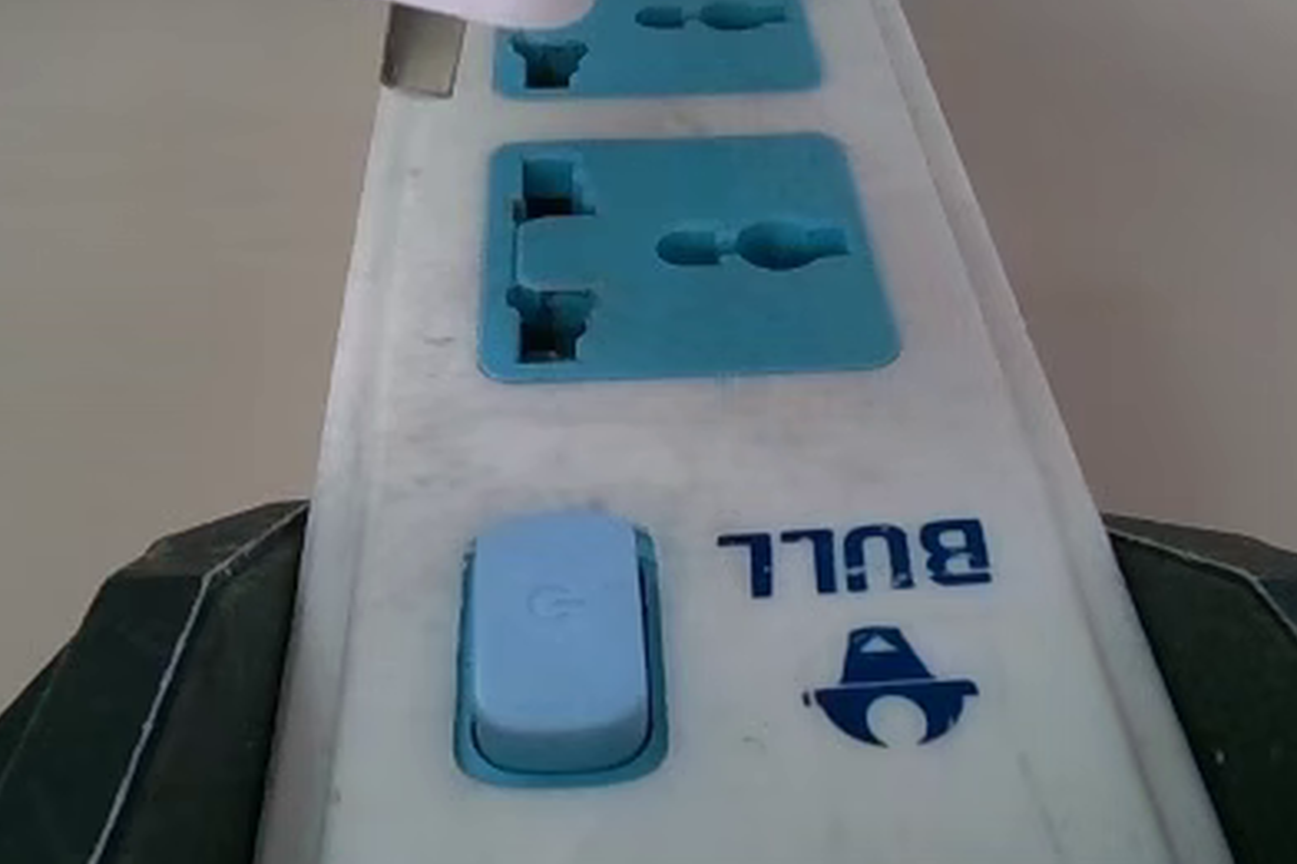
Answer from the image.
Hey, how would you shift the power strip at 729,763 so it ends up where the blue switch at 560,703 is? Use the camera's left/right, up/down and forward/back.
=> 9 mm to the left, then 3 mm up, then 0 mm forward.
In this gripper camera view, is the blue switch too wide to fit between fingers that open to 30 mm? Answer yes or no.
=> No.
